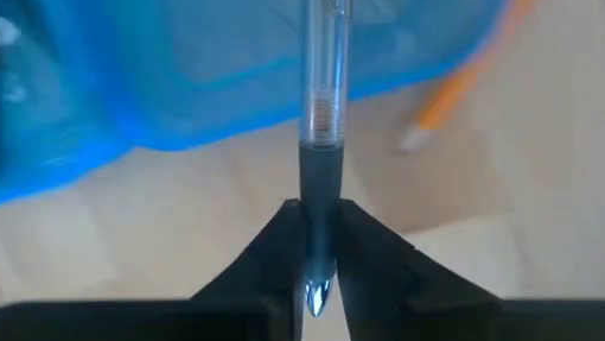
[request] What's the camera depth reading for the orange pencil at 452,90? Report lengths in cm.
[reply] 13.5 centimetres
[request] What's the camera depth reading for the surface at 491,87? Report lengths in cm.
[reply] 13.2 centimetres
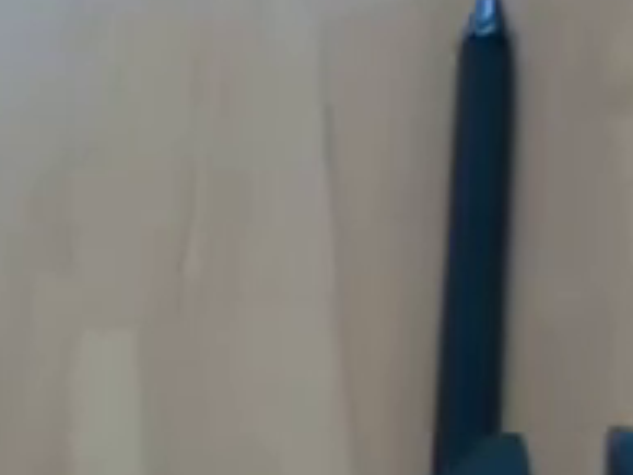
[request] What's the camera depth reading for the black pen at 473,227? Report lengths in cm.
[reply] 16.5 centimetres
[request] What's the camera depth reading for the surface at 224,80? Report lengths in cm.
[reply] 19.1 centimetres
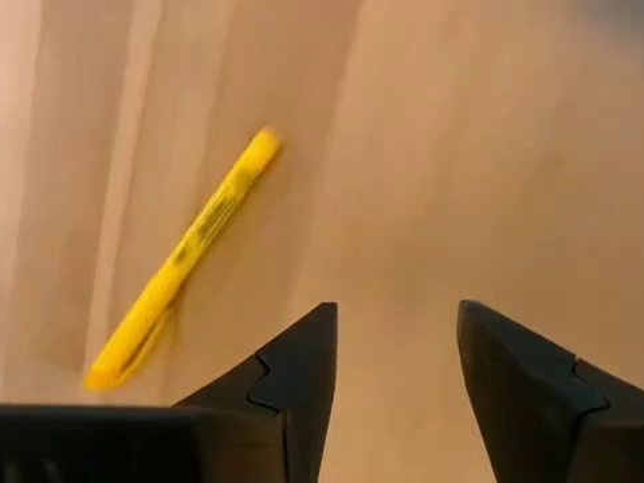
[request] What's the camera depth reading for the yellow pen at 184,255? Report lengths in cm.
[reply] 17.2 centimetres
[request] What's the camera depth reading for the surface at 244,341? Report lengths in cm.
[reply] 17.3 centimetres
